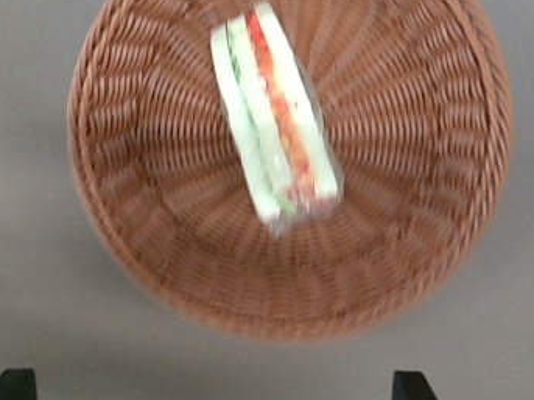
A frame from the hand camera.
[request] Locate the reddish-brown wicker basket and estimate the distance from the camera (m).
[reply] (137, 195), 0.445 m
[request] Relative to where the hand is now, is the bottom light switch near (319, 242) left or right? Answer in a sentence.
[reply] I can't find the bottom light switch in this picture.
